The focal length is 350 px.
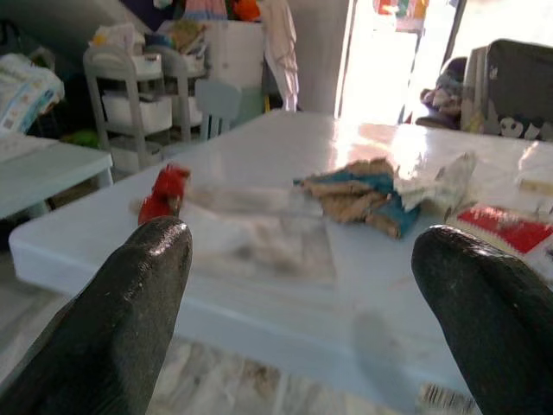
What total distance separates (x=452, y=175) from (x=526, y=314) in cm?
38.4

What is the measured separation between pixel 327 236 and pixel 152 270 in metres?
0.295

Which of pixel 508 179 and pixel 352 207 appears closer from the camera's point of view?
pixel 352 207

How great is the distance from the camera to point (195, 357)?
3.447 ft

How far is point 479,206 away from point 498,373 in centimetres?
37.6

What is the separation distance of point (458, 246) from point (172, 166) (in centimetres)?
33.7

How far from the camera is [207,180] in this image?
0.472 metres

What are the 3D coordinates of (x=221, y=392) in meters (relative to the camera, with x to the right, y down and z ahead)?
(-0.154, 0.511, 0.957)

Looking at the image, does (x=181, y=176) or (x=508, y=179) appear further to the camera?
(x=508, y=179)

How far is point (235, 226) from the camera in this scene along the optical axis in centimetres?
34.5

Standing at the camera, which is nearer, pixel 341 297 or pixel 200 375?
pixel 341 297

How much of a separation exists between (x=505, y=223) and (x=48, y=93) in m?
1.740

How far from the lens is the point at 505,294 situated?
6.7cm

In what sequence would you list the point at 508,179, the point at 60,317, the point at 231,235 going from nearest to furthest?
the point at 60,317, the point at 231,235, the point at 508,179

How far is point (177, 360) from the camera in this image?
3.404 feet

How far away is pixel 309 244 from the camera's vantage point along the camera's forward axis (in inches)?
13.42

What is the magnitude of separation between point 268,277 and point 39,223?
0.786ft

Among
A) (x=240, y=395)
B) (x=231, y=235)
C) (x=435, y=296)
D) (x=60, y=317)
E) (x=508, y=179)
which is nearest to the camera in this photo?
(x=60, y=317)

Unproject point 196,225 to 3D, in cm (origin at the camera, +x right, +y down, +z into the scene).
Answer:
(-8.0, 1.9, 34.7)

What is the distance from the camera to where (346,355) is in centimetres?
23.2

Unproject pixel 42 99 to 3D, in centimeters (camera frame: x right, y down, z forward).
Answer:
(-99.5, -45.0, 148.3)

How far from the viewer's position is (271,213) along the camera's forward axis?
388 millimetres

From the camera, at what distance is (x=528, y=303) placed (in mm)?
63
